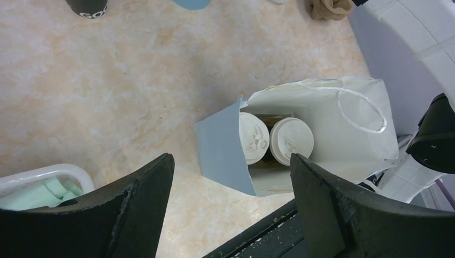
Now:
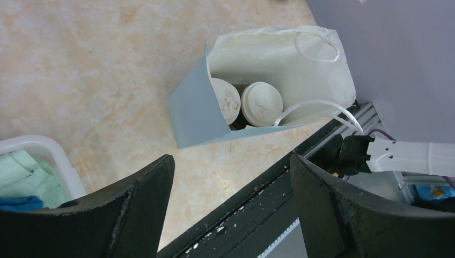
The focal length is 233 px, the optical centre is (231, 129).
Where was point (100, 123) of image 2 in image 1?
[128, 145]
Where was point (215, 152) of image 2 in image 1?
hidden
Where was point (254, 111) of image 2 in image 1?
[282, 149]
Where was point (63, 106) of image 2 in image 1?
[96, 127]
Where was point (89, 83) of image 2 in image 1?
[122, 105]
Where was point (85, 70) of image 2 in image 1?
[119, 91]
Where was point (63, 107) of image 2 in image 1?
[96, 127]
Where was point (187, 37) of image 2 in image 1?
[220, 60]
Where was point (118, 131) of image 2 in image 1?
[145, 154]
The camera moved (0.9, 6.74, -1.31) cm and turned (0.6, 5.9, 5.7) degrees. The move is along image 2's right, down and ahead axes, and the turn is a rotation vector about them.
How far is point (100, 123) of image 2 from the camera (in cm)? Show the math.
In image 1: (128, 145)
Lens distortion: small
Without the rotation = (128, 145) rotated by (-0.6, -5.9, -5.7) degrees = (100, 160)
Shift in y = 160 - 123 = 37 px
Pixels from centre = 160 - 129 = 31 px
Depth = (focal length · move down - pixels from centre · move ahead) / shift = (233 · 6.74 - 31 · (-1.31)) / 37 = (1570.42 - (-40.61)) / 37 = 1611.03 / 37 = 43.5 cm
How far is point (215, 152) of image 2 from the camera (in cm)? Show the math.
In image 1: hidden, so can't triangulate
Depth ≈ 52.3 cm
